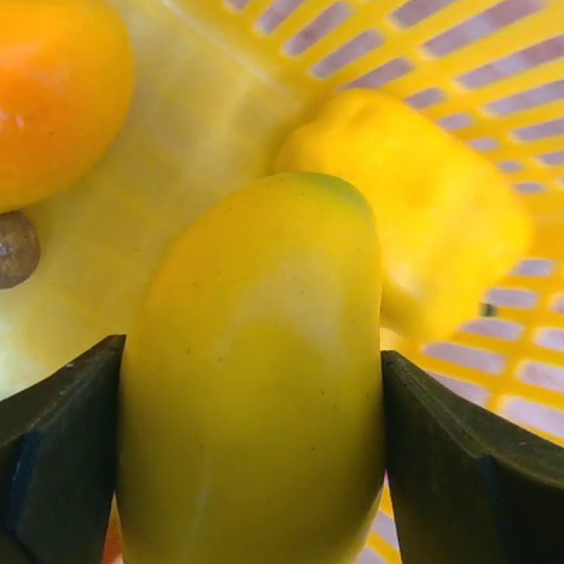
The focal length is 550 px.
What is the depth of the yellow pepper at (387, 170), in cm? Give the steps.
True size ≈ 8.7 cm
Opposite edges: (336, 97), (480, 302)
Size in the image = √((480 - 336)² + (302 - 97)²) = 251 px
Depth = focal length × true size / size in the image = 550 × 8.7 / 251 = 19.1 cm
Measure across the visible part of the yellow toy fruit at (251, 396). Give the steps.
True size ≈ 5.5 cm
Opposite edges: (121, 396), (380, 396)
Size in the image = 380 - 121 = 259 px
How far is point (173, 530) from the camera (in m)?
0.10
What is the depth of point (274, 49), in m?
0.21
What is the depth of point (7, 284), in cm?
18.0
